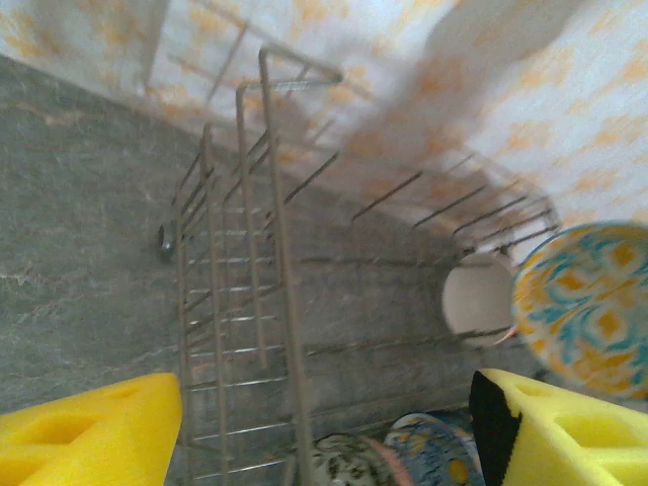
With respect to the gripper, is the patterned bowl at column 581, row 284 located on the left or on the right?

Right!

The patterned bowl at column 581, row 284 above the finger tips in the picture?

Yes.

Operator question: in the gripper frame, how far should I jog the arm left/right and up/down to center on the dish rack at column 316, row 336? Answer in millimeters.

Aligning the claw with the dish rack at column 316, row 336 in gripper coordinates takes 9 mm to the left and 230 mm down.

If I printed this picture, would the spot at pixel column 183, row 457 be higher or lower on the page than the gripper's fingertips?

The spot at pixel column 183, row 457 is lower in the picture.

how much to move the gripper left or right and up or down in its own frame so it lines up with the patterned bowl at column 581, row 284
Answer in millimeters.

It's 191 mm to the right and 82 mm down in the gripper's frame.

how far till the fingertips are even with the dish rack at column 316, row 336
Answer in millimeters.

305 mm along the approach axis.

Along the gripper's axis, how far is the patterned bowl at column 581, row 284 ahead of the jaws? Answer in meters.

It's 0.185 m.

